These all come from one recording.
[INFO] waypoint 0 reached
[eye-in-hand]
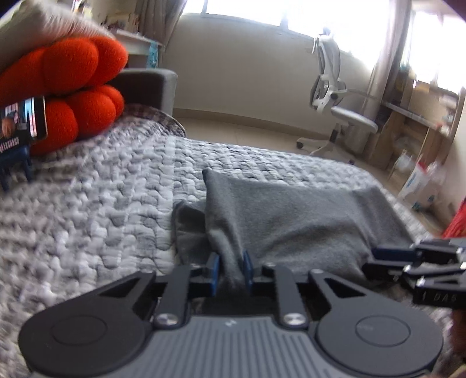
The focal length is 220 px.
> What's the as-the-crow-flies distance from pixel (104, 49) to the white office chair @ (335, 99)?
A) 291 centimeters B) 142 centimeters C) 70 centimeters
B
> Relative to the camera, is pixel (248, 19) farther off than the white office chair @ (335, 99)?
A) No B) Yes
B
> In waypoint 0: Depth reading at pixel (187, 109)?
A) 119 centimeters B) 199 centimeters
B
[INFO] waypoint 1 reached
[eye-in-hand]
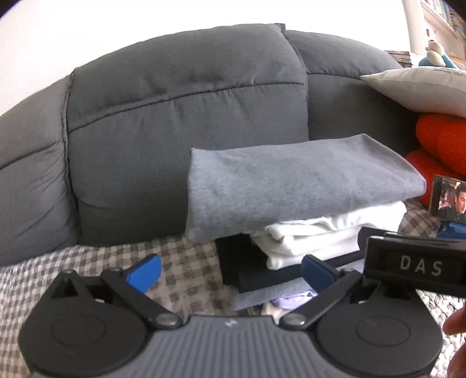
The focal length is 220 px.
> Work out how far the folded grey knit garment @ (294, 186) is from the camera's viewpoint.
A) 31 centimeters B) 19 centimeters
B
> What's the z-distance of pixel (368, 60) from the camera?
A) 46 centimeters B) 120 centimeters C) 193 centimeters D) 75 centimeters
A
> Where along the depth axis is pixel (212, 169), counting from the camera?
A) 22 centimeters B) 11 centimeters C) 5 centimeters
A
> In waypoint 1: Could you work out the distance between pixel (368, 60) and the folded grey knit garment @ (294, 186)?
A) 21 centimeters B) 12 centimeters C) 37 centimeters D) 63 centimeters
D
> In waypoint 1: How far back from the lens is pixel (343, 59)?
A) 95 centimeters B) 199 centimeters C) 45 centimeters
C
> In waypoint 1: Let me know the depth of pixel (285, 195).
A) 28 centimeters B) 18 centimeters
B
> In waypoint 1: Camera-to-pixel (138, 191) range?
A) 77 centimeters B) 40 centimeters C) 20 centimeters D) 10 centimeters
B
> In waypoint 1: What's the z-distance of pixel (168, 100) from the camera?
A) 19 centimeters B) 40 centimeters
B
